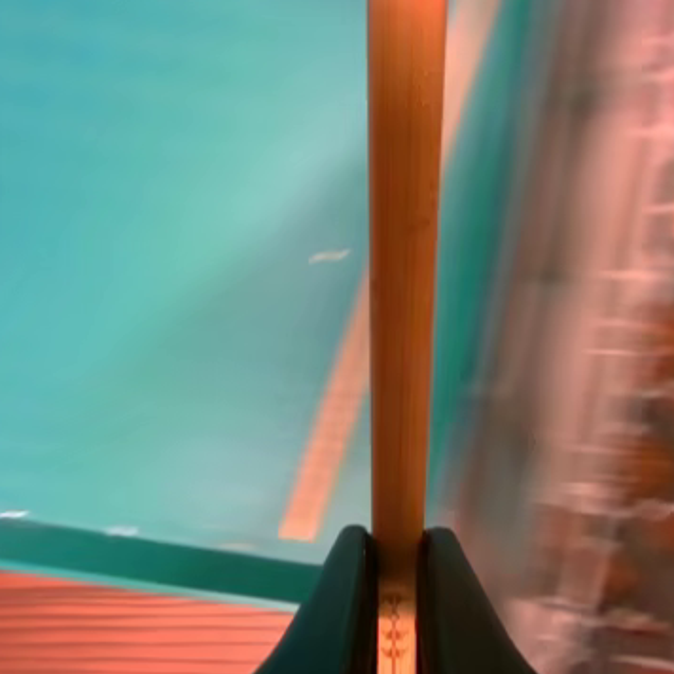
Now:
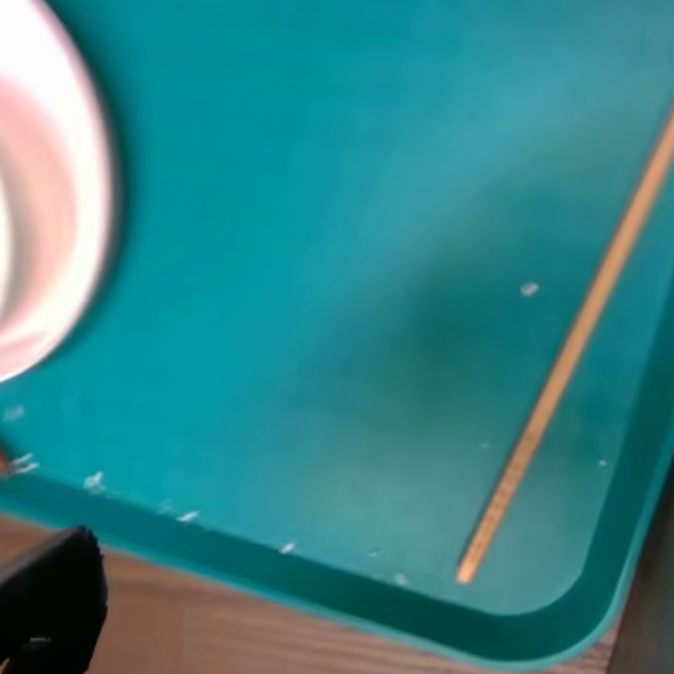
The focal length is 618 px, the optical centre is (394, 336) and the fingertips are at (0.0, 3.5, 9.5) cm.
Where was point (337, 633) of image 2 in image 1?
[186, 609]
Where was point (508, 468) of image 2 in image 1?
[316, 426]
